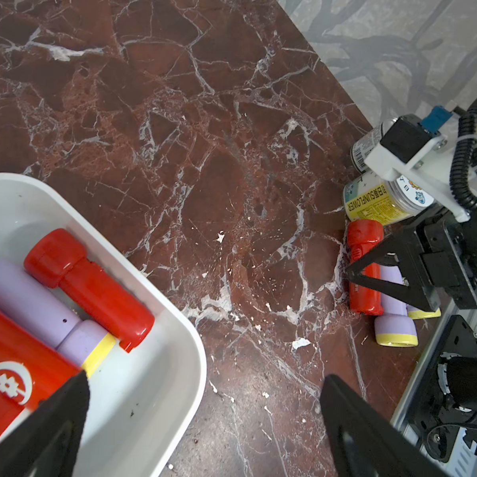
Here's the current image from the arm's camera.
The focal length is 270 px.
Lining the jaws up with the shallow white plastic tray at (176, 413) requires a translation of 23 millimetres to the left and 134 millimetres down.
The forward distance from the fingertips along the gripper's pointing direction to the shallow white plastic tray at (176, 413) is 73 millimetres.
